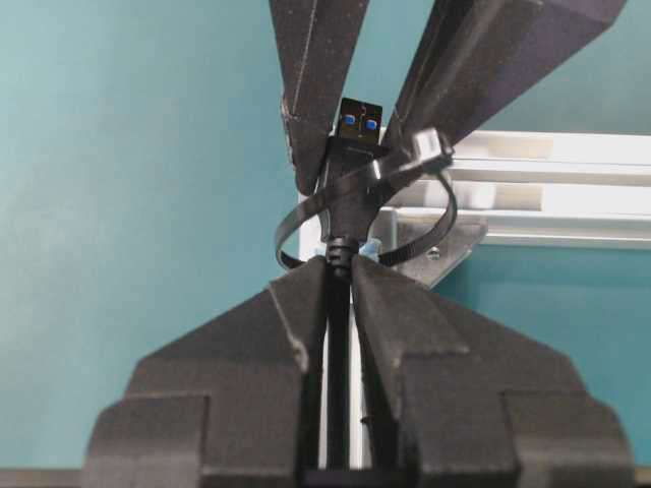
| estimated depth of the plug at <358, 153> | 16.1 cm |
| point <605, 61>/point <635, 225> farther from lens | point <605, 61> |
| real distance point <161, 421> to the plug at <358, 153> | 10.4 cm |
